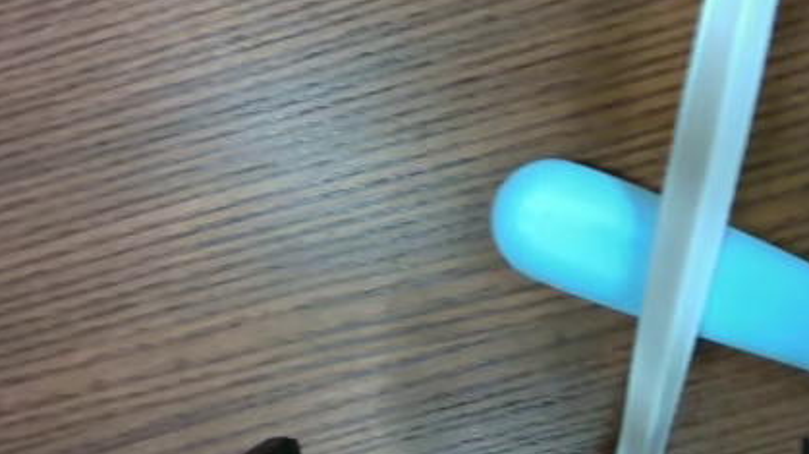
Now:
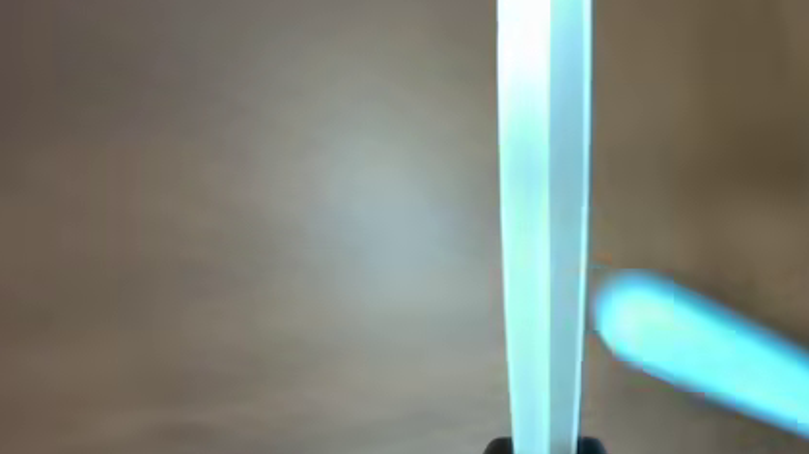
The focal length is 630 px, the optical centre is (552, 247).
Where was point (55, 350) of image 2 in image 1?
out of view
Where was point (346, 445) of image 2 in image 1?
[163, 438]
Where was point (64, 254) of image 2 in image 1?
out of view
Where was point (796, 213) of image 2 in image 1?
[798, 59]
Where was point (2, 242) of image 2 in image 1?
out of view
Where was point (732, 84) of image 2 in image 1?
out of view
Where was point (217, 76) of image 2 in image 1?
out of view
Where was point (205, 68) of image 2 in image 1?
out of view
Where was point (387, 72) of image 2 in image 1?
out of view
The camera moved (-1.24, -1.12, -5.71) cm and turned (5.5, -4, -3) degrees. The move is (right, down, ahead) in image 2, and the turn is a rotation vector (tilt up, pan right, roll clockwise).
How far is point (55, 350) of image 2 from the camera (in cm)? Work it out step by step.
In image 1: out of view, so can't triangulate
Estimated depth ≈ 20.1 cm
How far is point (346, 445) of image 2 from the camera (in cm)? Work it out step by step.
In image 1: (163, 438)
Lens distortion: small
Corrected for the turn = (163, 438) rotated by (-5.5, 4, 3) degrees = (199, 477)
Disparity in x = 199 - 346 = -147 px
Pixels from centre = 199 - 552 = -353 px
Depth = (focal length * move right - pixels from centre * move ahead) / disparity = (630 * (-1.24) - (-353) * (-5.71)) / (-147) = (-781.2 - 2015.63) / (-147) = -2796.83 / (-147) = 19.0 cm
